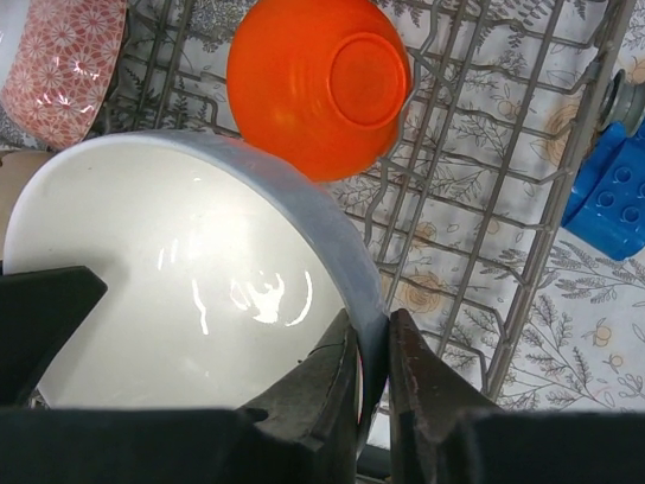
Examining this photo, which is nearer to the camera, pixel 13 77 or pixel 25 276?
pixel 25 276

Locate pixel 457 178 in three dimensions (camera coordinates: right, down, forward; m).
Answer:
(0.089, -0.042, 0.331)

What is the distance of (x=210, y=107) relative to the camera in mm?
379

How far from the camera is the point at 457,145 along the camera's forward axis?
33.1 cm

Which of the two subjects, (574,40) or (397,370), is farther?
(574,40)

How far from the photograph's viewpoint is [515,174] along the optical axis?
0.314 m

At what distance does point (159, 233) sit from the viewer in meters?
0.176

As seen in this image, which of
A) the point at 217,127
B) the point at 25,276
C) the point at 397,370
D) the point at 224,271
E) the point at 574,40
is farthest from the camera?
the point at 217,127

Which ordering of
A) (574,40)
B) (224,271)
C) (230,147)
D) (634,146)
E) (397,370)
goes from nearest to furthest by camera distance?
(397,370)
(230,147)
(224,271)
(634,146)
(574,40)

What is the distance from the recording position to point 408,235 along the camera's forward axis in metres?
0.331

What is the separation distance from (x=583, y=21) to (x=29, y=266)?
323mm

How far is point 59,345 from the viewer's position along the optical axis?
172 millimetres

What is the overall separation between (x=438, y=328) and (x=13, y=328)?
0.250 meters

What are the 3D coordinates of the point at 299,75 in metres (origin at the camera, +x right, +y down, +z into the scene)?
(-0.011, -0.083, 0.260)

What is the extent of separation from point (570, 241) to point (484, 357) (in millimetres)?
94

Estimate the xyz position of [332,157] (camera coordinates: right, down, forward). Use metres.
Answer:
(0.006, -0.046, 0.284)

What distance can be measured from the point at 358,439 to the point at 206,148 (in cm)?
7.5

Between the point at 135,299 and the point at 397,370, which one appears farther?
the point at 135,299

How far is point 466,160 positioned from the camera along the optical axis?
0.317 meters

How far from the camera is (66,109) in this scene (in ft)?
1.031

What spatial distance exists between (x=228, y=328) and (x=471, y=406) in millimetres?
127

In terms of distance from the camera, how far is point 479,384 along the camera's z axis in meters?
0.334

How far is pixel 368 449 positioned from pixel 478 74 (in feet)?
0.876
